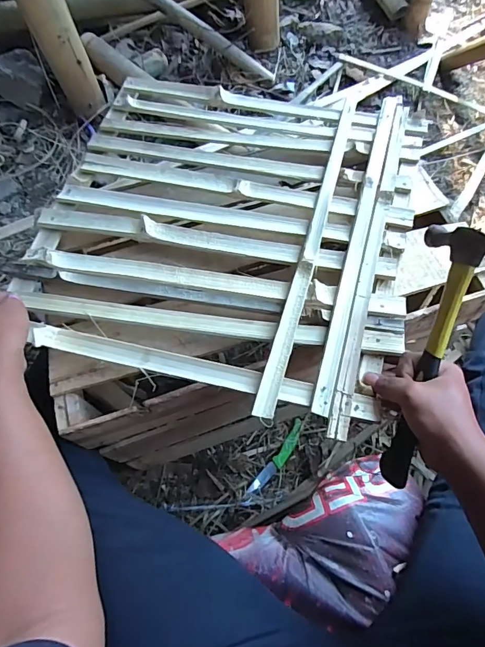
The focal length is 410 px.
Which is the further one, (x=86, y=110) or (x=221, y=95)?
(x=86, y=110)

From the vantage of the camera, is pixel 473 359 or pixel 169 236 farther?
pixel 473 359

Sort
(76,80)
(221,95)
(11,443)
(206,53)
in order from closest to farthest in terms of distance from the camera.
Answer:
(11,443), (221,95), (76,80), (206,53)

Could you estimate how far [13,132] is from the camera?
108.4 cm

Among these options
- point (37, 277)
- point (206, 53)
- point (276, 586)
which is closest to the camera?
point (276, 586)

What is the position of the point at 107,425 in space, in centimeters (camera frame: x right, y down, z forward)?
(-16.3, 12.3, 51.0)

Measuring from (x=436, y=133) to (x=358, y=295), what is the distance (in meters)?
0.868

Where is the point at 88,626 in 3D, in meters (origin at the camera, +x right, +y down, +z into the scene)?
(-0.119, 0.234, 0.332)

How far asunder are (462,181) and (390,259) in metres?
0.698

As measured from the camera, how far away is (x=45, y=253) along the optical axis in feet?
1.844

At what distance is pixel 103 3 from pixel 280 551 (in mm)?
1397

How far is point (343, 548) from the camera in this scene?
1.679ft

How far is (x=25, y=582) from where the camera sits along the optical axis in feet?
1.075

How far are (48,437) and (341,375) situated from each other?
31.0cm

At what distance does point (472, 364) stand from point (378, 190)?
335 millimetres

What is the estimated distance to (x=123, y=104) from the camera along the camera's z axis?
2.204 ft

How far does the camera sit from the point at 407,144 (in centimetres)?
58.9

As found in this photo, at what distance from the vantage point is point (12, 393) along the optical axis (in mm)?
440

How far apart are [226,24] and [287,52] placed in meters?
0.195

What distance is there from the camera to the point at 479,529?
1.202 ft

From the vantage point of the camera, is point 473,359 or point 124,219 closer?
point 124,219

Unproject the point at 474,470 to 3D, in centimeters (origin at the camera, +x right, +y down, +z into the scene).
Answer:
(20.0, 12.6, 35.3)

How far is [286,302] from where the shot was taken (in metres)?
0.486
